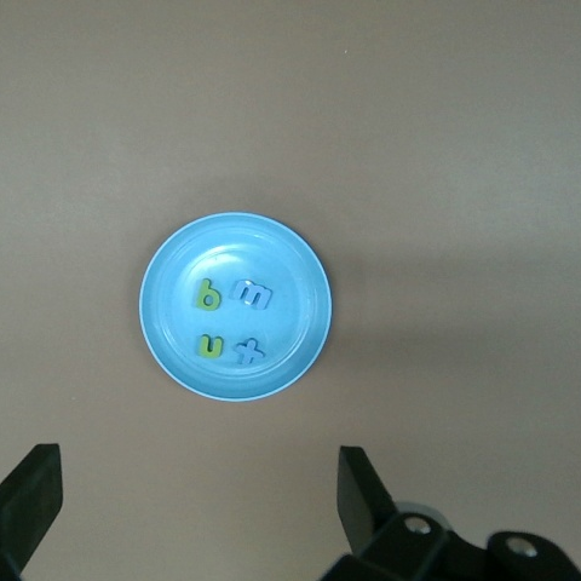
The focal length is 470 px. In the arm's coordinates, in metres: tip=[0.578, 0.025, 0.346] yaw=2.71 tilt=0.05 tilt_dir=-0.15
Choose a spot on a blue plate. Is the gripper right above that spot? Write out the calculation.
Blue plate: at (237, 305)
Spot straight below the gripper: (236, 319)
Error right in the picture ~ 0.002 m
Error up in the picture ~ 0.015 m
Picture right, in the arm's axes = (cos(yaw), sin(yaw)) = (cos(2.71), sin(2.71)) = (-0.908, 0.418)
Picture up, in the arm's axes = (-sin(yaw), cos(yaw)) = (-0.418, -0.908)
Move = error right * picture right + error up * picture up = 0.002 * (-0.908, 0.418) + 0.015 * (-0.418, -0.908) = (-0.008, -0.013) m
Target = tip + move = (0.578, 0.025) + (-0.008, -0.013) = (0.570, 0.012) m
Distance to move = sqrt((-0.008)**2 + (-0.013)**2) = 0.015 m
Lined up (within 0.02 m)? 0.015 < 0.02, so yes
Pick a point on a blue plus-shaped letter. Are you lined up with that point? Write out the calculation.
Blue plus-shaped letter: at (247, 350)
Spot straight below the gripper: (236, 319)
Error right in the picture ~ 0.012 m
Error up in the picture ~ -0.033 m
Picture right, in the arm's axes = (cos(yaw), sin(yaw)) = (cos(2.71), sin(2.71)) = (-0.908, 0.418)
Picture up, in the arm's axes = (-sin(yaw), cos(yaw)) = (-0.418, -0.908)
Move = error right * picture right + error up * picture up = 0.012 * (-0.908, 0.418) + (-0.033) * (-0.418, -0.908) = (0.003, 0.035) m
Target = tip + move = (0.578, 0.025) + (0.003, 0.035) = (0.581, 0.060) m
Distance to move = sqrt(0.003**2 + 0.035**2) = 0.035 m
Lined up (within 0.02 m)? 0.035 >= 0.02, so no
